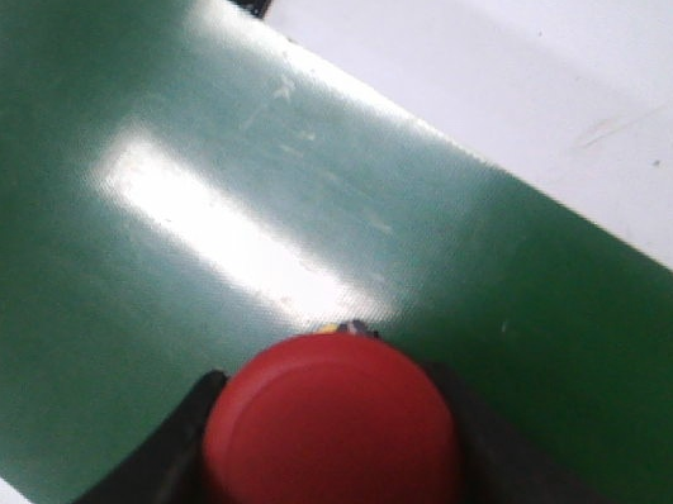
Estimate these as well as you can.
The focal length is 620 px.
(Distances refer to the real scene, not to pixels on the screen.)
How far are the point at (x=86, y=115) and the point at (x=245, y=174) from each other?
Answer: 5.1 cm
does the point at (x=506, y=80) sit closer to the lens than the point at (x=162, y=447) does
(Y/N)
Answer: N
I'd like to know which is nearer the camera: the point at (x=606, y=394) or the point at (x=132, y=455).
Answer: the point at (x=132, y=455)
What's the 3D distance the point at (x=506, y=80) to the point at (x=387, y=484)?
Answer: 19.7 cm
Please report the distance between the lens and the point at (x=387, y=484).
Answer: 8.5 cm
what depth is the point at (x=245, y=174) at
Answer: 17.7 cm
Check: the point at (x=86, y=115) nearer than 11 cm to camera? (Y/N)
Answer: N
